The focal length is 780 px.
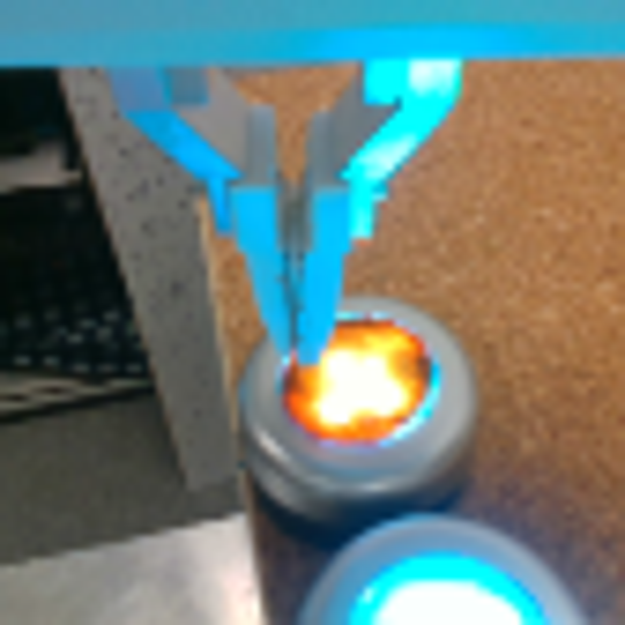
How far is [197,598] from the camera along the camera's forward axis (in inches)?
26.19

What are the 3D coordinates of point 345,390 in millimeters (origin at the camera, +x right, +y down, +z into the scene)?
(7, 21, 209)

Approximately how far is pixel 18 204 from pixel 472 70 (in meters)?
1.498

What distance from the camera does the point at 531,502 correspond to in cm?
23.2

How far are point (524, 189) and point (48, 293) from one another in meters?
1.749

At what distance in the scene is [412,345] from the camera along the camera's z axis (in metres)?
0.217

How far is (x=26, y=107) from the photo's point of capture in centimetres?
153.4

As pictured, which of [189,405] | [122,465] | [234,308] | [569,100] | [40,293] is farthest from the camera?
[40,293]

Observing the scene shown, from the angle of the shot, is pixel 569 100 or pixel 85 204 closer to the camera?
pixel 569 100

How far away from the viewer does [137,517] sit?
1657mm

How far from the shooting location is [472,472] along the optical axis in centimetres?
23.7

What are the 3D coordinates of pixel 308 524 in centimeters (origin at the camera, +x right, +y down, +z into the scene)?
(-0.3, 5.7, 21.3)

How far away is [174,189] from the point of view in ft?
3.793

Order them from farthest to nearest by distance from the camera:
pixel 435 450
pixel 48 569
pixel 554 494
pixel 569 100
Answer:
pixel 48 569
pixel 569 100
pixel 554 494
pixel 435 450

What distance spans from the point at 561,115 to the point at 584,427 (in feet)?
0.538

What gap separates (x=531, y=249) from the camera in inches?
11.76

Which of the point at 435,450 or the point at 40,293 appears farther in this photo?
the point at 40,293

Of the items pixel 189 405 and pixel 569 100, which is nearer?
pixel 569 100

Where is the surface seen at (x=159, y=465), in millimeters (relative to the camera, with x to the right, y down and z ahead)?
(-353, 335, 1735)

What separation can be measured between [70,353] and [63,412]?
149 mm

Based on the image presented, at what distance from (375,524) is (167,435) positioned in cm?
163.4

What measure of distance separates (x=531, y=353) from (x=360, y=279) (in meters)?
0.068

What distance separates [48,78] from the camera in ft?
4.953
